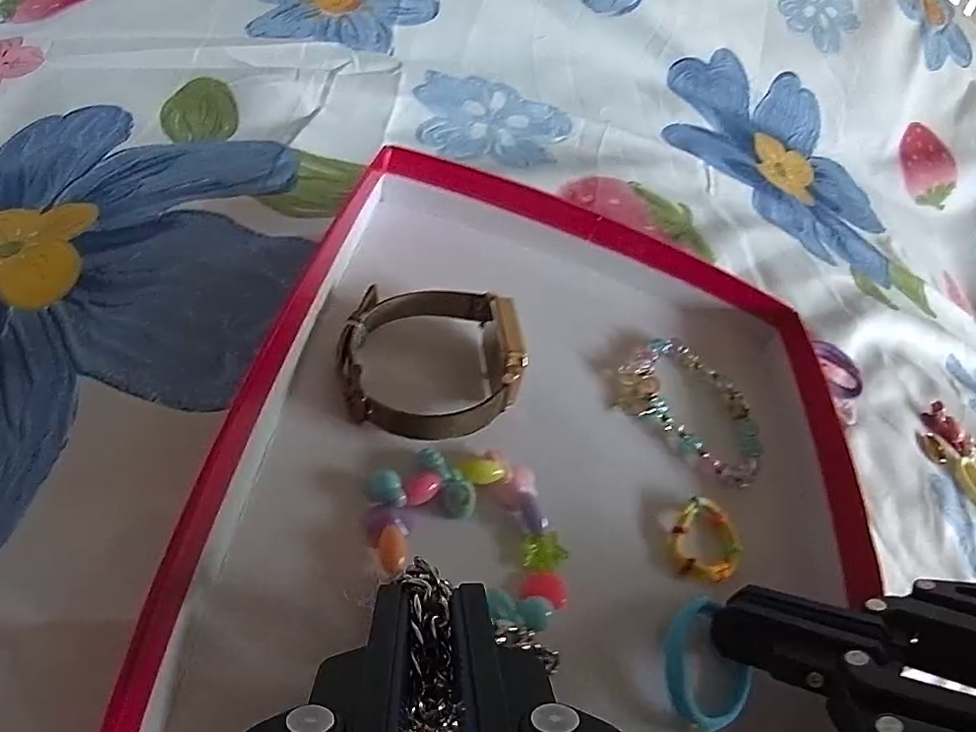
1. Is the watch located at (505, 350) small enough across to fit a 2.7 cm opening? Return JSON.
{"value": false}
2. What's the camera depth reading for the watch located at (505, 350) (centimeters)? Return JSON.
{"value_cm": 18.6}
